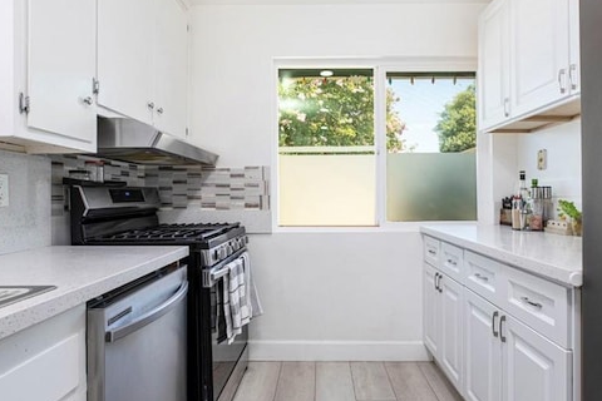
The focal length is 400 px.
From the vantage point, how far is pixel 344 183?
9.37 feet

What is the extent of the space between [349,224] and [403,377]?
1041mm

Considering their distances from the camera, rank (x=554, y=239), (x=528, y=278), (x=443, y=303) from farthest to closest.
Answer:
(x=443, y=303), (x=554, y=239), (x=528, y=278)

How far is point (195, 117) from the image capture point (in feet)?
9.05

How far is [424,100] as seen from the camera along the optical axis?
282cm

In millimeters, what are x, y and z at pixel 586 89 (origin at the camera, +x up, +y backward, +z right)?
(300, -1053, 772)

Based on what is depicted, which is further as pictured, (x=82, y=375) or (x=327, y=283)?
(x=327, y=283)

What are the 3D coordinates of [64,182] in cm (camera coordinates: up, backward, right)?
(9, -186, -110)

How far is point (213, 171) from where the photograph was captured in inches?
108

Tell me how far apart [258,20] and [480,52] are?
1485 mm

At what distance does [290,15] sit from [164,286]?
80.9 inches

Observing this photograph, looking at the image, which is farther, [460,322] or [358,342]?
[358,342]

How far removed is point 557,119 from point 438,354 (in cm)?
148

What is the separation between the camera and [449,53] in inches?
106

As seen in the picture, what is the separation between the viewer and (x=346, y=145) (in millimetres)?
2844

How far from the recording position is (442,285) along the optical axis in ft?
7.50

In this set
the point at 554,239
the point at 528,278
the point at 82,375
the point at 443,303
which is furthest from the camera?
the point at 443,303

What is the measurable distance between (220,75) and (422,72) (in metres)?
1.43

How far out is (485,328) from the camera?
5.53 feet

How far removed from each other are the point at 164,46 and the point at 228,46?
1.87ft

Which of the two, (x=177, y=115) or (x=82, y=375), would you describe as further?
(x=177, y=115)

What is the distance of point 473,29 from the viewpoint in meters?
2.69

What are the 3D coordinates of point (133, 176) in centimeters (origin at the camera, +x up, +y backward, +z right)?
(16, -257, -108)
